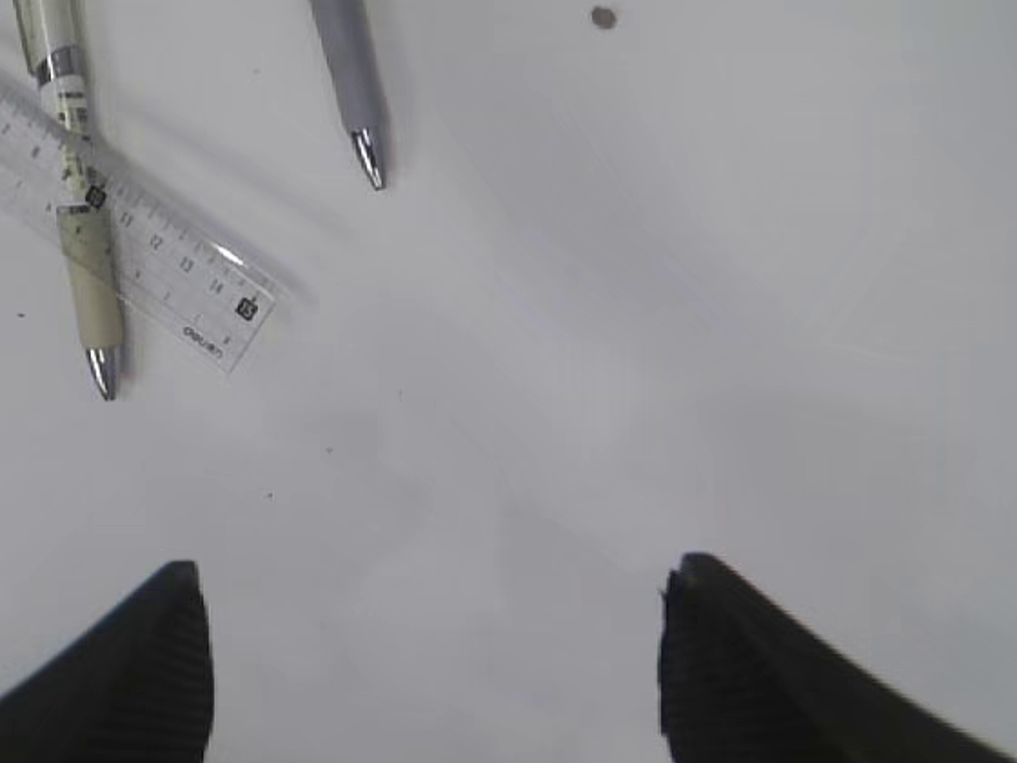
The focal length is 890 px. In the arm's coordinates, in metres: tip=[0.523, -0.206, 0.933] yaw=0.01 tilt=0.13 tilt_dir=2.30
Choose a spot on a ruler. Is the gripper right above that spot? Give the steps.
Ruler: at (200, 284)
Where the gripper would land: (463, 325)
Offset right in the picture ≈ -0.070 m
Offset up in the picture ≈ 0.014 m
Picture right, in the arm's axes = (cos(yaw), sin(yaw)) = (cos(0.01), sin(0.01)) = (1.000, 0.010)
Picture up, in the arm's axes = (-sin(yaw), cos(yaw)) = (-0.010, 1.000)
Move = offset right × picture right + offset up × picture up = -0.070 × (1.000, 0.010) + 0.014 × (-0.010, 1.000) = (-0.070, 0.013) m
New position = tip + move = (0.523, -0.206) + (-0.070, 0.013) = (0.453, -0.193) m
Length of the move = √((-0.070)² + 0.013²) = 0.071 m
Lined up (within 0.02 m)? 0.071 ≥ 0.02, so no
